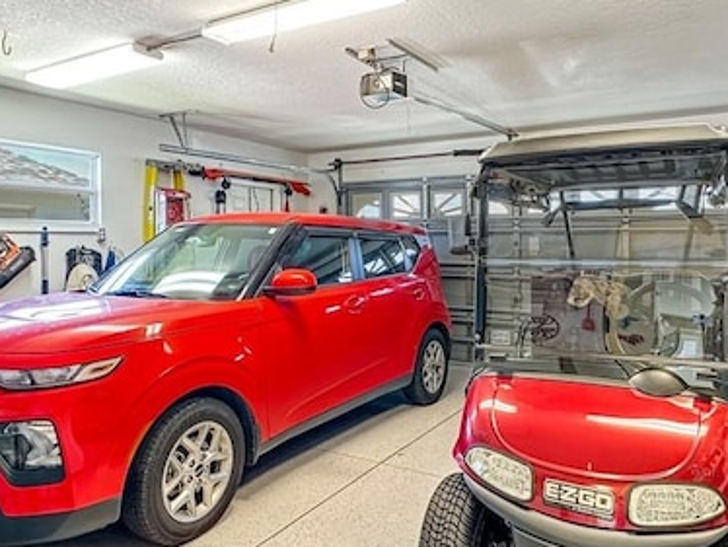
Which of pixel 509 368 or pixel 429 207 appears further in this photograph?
pixel 429 207

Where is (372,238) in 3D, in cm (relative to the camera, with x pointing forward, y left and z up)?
(433, -9, 26)

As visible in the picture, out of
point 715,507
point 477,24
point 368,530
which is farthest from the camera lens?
point 477,24

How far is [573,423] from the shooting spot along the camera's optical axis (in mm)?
1623

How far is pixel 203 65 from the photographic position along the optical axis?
4.26 meters

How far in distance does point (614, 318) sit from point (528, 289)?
0.36 m

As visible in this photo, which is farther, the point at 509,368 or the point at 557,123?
the point at 557,123

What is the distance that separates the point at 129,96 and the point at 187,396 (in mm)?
3463

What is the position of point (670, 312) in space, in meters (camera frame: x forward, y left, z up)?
(2.03, -1.19, -0.15)

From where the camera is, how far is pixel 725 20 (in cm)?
319

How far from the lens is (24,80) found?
15.5 feet

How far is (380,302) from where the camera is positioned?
4.19 m

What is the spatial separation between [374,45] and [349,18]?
0.48 metres

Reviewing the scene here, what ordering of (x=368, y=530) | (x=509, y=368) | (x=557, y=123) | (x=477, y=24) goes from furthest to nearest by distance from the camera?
1. (x=557, y=123)
2. (x=477, y=24)
3. (x=368, y=530)
4. (x=509, y=368)

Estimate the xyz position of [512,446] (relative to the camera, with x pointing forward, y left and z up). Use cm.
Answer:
(166, -47, -54)

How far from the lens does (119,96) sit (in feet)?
16.9

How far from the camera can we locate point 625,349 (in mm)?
2029

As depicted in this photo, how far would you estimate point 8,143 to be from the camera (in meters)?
4.92

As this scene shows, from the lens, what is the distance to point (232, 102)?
17.5 feet

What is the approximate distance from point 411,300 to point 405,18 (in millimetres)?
2145

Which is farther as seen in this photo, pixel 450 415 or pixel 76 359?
pixel 450 415

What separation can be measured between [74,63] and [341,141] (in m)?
3.64

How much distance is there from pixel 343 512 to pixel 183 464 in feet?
2.81
